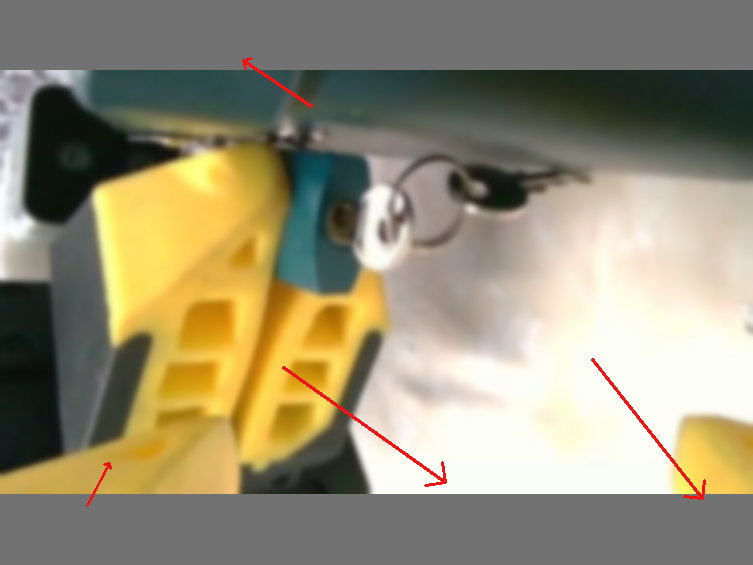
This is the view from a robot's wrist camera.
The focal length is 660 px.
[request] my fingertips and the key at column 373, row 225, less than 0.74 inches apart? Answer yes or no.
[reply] No
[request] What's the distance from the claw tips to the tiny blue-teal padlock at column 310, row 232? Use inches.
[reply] 1.7 inches from the fingertips.
